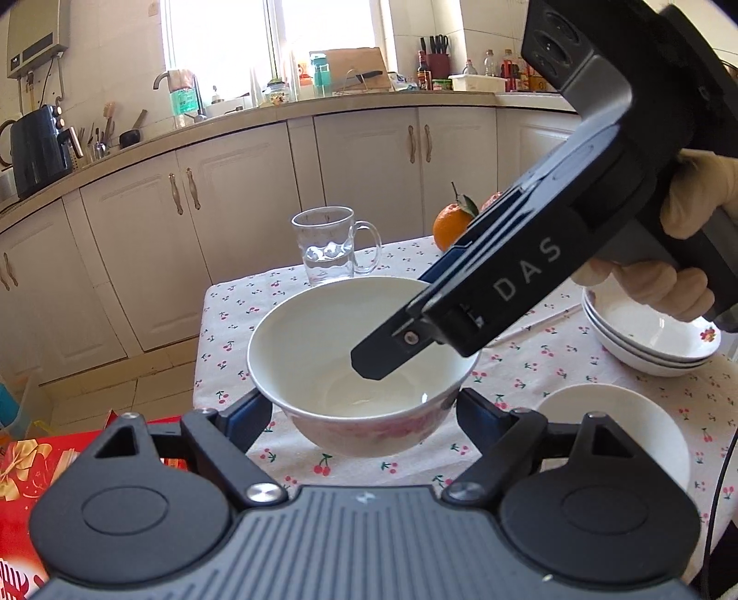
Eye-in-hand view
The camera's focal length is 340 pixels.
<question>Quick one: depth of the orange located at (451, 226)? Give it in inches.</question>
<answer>18.8 inches</answer>
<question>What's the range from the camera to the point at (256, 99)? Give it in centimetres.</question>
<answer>122.0 centimetres</answer>
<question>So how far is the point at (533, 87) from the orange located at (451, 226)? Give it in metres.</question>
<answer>1.467 metres</answer>
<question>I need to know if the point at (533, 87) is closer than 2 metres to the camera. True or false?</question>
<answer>True</answer>
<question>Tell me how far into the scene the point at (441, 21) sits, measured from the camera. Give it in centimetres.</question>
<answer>126.1 centimetres</answer>
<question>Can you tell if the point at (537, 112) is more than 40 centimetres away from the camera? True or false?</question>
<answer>True</answer>
